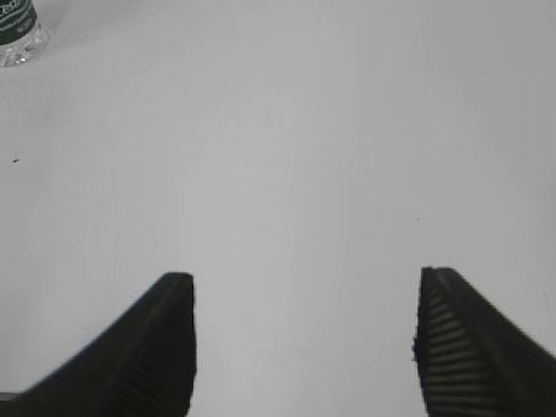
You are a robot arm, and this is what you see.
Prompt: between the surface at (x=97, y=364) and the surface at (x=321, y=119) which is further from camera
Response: surface at (x=321, y=119)

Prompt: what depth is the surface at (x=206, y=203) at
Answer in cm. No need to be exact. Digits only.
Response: 44

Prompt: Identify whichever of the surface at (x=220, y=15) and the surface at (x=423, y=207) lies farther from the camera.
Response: surface at (x=220, y=15)

